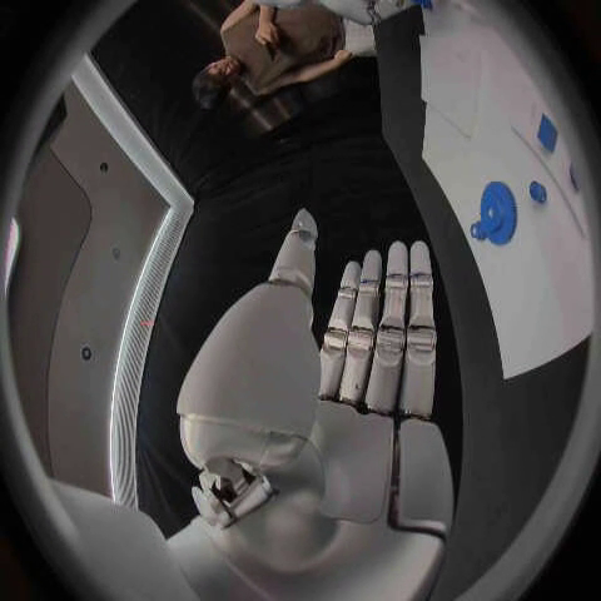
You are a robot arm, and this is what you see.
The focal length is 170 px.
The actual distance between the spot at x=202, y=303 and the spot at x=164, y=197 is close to 113 centimetres.
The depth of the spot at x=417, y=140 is 27 centimetres.
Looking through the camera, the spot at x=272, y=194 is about 102 centimetres away.
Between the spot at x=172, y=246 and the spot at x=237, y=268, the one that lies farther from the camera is the spot at x=172, y=246.
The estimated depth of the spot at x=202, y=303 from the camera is 93 centimetres.
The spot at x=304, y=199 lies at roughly 89 centimetres from the camera.
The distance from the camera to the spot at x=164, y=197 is 121 centimetres.
